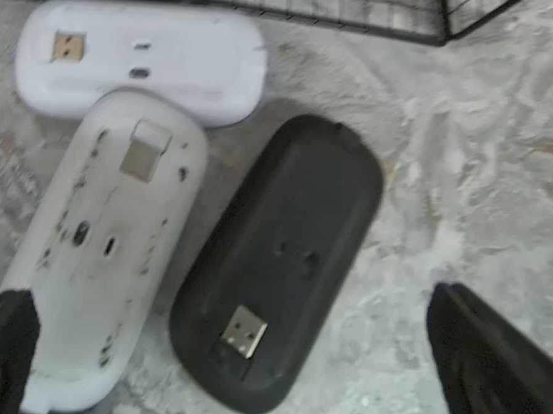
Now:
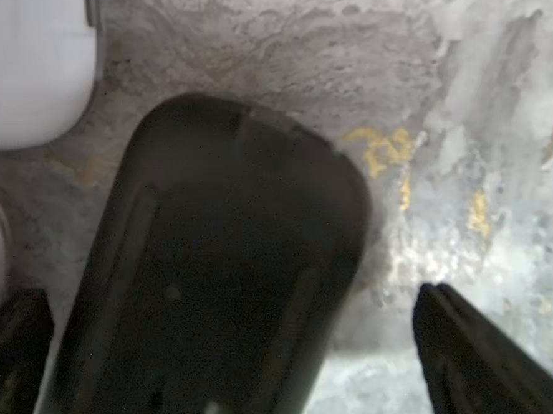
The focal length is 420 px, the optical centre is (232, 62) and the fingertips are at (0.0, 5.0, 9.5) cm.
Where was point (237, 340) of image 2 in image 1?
[327, 222]
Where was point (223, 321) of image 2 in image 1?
[318, 206]
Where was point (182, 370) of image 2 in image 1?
[298, 232]
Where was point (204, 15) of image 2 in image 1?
[294, 89]
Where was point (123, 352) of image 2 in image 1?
[271, 219]
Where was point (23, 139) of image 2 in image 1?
[228, 117]
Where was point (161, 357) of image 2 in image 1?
[289, 224]
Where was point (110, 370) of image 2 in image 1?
[263, 225]
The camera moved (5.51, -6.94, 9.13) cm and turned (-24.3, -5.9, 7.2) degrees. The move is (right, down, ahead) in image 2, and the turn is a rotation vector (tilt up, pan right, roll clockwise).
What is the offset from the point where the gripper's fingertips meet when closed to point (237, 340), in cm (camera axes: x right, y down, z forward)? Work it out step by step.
Match in image 1: (327, 222)
Lens distortion: small
With the camera's turn undone = (327, 222) rotated by (24.3, 5.9, -7.2) degrees = (375, 24)
Shift in y = 24 - 340 = -316 px
Pixels from centre = 24 - 62 = -38 px
Depth = (focal length * move down - pixels from centre * move ahead) / shift = (420 * (-6.94) - (-38) * 9.13) / (-316) = (-2914.8 - (-346.94)) / (-316) = -2567.86 / (-316) = 8.1 cm
Right of the camera: about 0.1 cm
Down from the camera: about 5.0 cm
Offset = (right, down, depth) - fingertips = (0.1, 5.0, 8.1) - (0.0, 5.0, 9.5) = (0.1, 0.0, -1.4) cm
Is that point where the fingertips would close? yes
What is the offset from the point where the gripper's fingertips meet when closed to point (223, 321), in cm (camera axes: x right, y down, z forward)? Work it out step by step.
Match in image 1: (318, 206)
Lens distortion: small
With the camera's turn undone = (318, 206) rotated by (24.3, 5.9, -7.2) degrees = (366, 10)
Shift in y = 10 - 321 = -311 px
Pixels from centre = 10 - 62 = -52 px
Depth = (focal length * move down - pixels from centre * move ahead) / shift = (420 * (-6.94) - (-52) * 9.13) / (-311) = (-2914.8 - (-474.76)) / (-311) = -2440.04 / (-311) = 7.8 cm
Right of the camera: about -0.2 cm
Down from the camera: about 4.5 cm
Offset = (right, down, depth) - fingertips = (-0.2, 4.5, 7.8) - (0.0, 5.0, 9.5) = (-0.2, -0.5, -1.7) cm
Is that point where the fingertips would close? maybe
